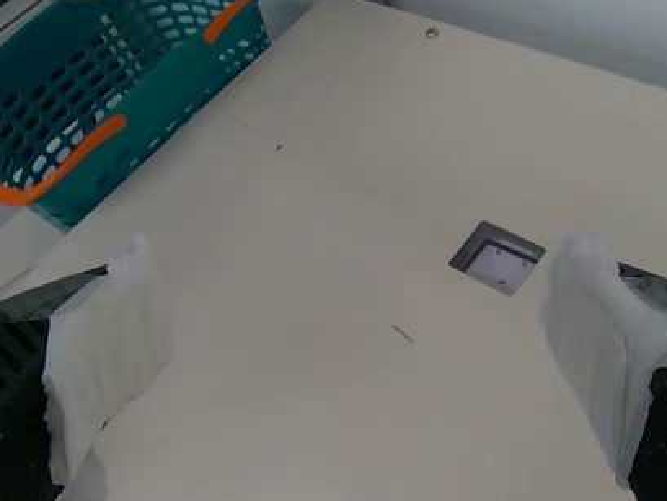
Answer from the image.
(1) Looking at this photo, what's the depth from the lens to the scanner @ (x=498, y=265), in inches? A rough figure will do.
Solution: I'd estimate 20 in.
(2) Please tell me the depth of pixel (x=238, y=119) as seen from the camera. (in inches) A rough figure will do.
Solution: It's 28 in away.
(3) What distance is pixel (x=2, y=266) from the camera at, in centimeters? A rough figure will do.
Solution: 78 cm.
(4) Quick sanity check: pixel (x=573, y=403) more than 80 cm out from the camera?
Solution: no
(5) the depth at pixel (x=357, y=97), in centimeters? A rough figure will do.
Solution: 66 cm, roughly.
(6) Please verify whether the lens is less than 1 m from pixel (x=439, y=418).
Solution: yes
